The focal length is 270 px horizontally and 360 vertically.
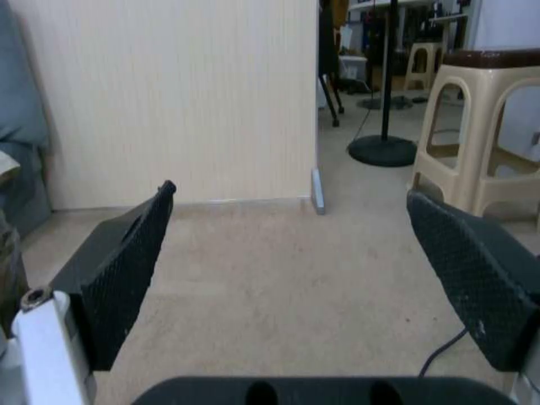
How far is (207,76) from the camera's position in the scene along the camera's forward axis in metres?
1.067

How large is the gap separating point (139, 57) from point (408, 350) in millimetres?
1136

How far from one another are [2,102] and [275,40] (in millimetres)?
993

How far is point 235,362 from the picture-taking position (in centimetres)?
60.5

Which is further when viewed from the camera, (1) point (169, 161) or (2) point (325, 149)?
(2) point (325, 149)

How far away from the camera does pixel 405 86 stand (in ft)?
10.899

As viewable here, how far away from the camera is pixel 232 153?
1.156m

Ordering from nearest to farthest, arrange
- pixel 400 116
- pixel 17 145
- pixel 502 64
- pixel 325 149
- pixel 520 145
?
1. pixel 502 64
2. pixel 17 145
3. pixel 520 145
4. pixel 325 149
5. pixel 400 116

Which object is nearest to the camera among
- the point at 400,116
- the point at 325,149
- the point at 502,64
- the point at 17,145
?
the point at 502,64

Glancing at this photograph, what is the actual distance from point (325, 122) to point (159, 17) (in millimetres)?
1506

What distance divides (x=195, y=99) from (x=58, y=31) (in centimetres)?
52.9

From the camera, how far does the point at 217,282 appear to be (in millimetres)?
818

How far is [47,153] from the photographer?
1.142m

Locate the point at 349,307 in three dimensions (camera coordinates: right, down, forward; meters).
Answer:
(0.205, 0.209, 0.711)

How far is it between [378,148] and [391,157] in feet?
0.396

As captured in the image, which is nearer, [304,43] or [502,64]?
[502,64]

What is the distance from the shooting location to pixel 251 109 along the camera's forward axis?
1.106 metres

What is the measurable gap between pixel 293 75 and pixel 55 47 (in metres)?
0.910

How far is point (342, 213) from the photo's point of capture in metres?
1.102

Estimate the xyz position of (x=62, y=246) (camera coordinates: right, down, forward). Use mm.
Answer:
(-778, 127, 1007)

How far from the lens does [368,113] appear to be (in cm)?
245.9

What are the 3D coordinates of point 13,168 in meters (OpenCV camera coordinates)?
(-0.896, -0.084, 0.939)

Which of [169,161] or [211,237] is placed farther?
[169,161]
